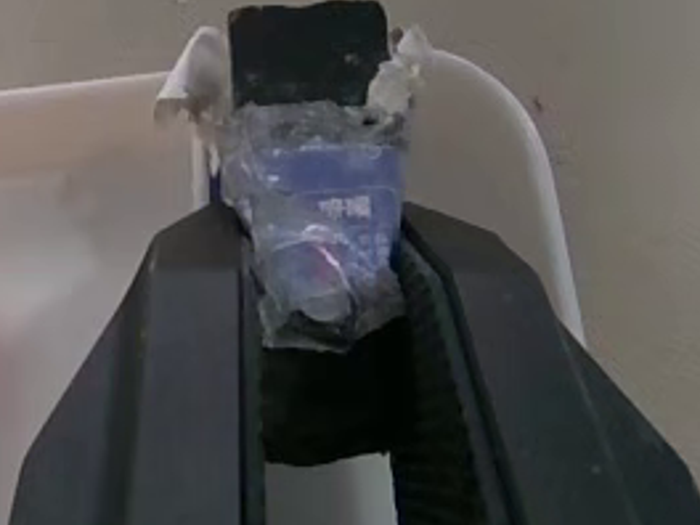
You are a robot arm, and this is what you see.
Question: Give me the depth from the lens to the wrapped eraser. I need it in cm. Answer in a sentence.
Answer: The wrapped eraser sits about 8.6 centimetres away.

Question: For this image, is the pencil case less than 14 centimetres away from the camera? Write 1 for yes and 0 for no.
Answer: I don't see any pencil case in this image.

